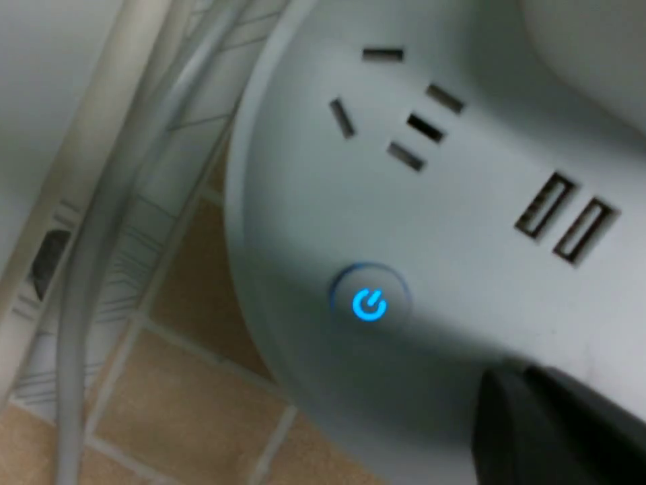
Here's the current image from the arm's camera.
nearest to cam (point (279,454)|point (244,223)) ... point (244,223)
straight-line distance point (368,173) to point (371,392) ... 4.6 cm
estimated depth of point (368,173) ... 12.0 cm
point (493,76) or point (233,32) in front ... point (493,76)
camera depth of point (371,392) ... 12.8 cm
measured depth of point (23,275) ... 13.3 cm
